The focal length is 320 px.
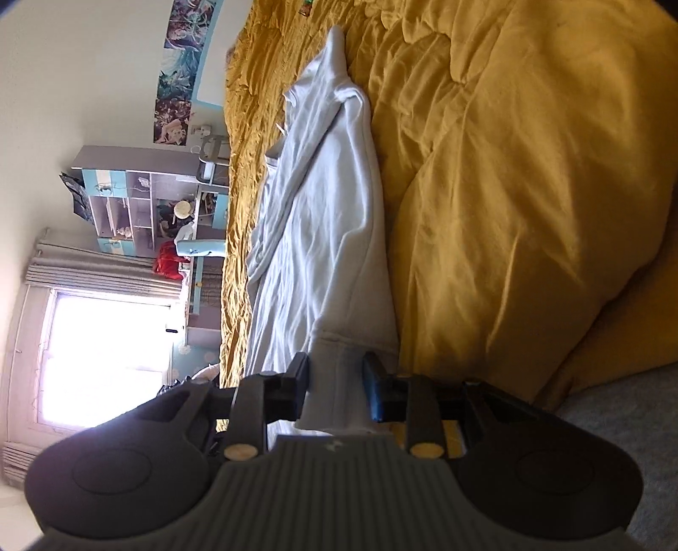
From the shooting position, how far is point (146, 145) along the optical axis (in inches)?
79.54

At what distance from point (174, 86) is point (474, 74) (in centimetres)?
230.8

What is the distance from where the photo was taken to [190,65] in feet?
5.076

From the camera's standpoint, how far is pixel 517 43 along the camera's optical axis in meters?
0.074

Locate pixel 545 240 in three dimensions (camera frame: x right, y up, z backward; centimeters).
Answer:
(5.7, 1.2, -7.2)

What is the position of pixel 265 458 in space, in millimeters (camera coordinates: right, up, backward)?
(-13, -33, -53)

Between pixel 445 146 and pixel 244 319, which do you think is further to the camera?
pixel 244 319

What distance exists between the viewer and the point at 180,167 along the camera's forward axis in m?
2.098

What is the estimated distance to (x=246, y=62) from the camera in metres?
1.280

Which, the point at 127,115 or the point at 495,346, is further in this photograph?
the point at 127,115

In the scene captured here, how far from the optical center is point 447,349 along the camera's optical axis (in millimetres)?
106

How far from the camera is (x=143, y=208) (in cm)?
243.2

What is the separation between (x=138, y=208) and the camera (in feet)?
7.890

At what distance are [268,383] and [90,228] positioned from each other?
3534mm

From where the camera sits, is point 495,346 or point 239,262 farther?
point 239,262

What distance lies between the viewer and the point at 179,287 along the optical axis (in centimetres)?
280.6

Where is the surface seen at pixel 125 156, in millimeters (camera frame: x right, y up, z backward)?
(-1633, 997, -1924)

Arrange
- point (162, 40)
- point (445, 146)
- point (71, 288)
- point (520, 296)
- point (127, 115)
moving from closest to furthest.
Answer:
point (520, 296), point (445, 146), point (162, 40), point (127, 115), point (71, 288)

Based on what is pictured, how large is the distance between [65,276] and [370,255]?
3.450 metres

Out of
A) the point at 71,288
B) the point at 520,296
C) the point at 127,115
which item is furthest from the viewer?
the point at 71,288

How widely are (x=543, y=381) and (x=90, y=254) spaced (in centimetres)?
352.1

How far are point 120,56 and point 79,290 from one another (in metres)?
2.183

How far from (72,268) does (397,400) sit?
3486mm
